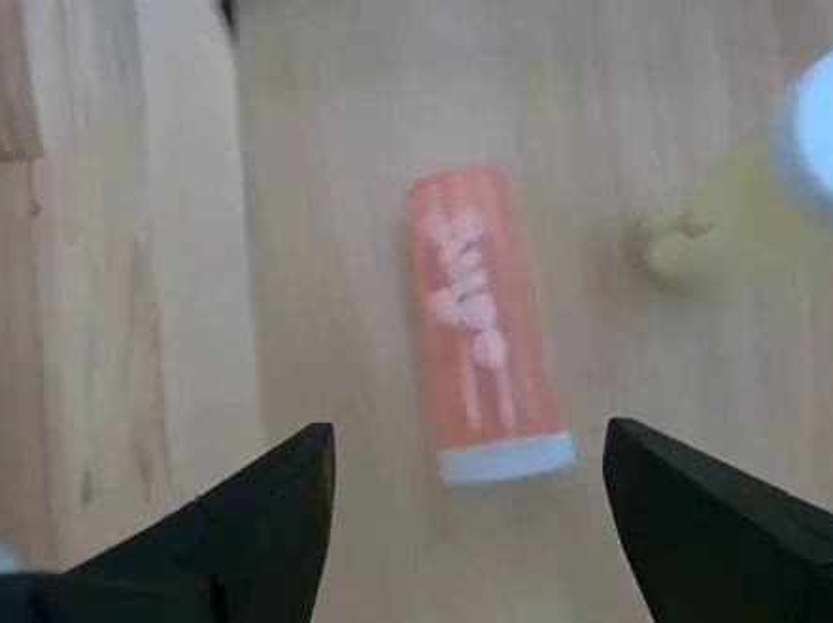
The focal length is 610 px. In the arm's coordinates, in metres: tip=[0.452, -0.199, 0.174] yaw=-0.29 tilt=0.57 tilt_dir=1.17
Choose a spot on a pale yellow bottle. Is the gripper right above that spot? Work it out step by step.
Pale yellow bottle: at (832, 161)
Going straight down, the gripper lands at: (456, 452)
Error right in the picture ≈ 0.044 m
Error up in the picture ≈ 0.038 m
Picture right, in the arm's axes = (cos(yaw), sin(yaw)) = (cos(-0.29), sin(-0.29)) = (0.958, -0.286)
Picture up, in the arm's axes = (-sin(yaw), cos(yaw)) = (0.286, 0.958)
Move = error right × picture right + error up × picture up = 0.044 × (0.958, -0.286) + 0.038 × (0.286, 0.958) = (0.053, 0.024) m
Target = tip + move = (0.452, -0.199) + (0.053, 0.024) = (0.505, -0.175) m
Distance to move = √(0.053² + 0.024²) = 0.058 m
Lined up (within 0.02 m)? 0.058 ≥ 0.02, so no
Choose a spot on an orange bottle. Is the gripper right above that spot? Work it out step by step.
Orange bottle: at (484, 350)
Going straight down, the gripper lands at: (456, 452)
Error right in the picture ≈ 0.007 m
Error up in the picture ≈ 0.023 m
Picture right, in the arm's axes = (cos(yaw), sin(yaw)) = (cos(-0.29), sin(-0.29)) = (0.958, -0.286)
Picture up, in the arm's axes = (-sin(yaw), cos(yaw)) = (0.286, 0.958)
Move = error right × picture right + error up × picture up = 0.007 × (0.958, -0.286) + 0.023 × (0.286, 0.958) = (0.013, 0.020) m
Target = tip + move = (0.452, -0.199) + (0.013, 0.020) = (0.465, -0.179) m
Distance to move = √(0.013² + 0.020²) = 0.024 m
Lined up (within 0.02 m)? 0.024 ≥ 0.02, so no
